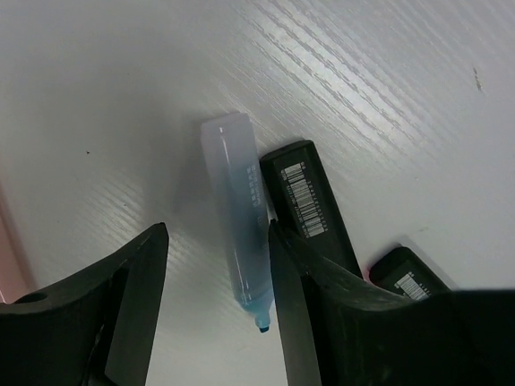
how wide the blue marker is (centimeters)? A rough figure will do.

2 centimetres

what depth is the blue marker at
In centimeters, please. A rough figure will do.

14 centimetres

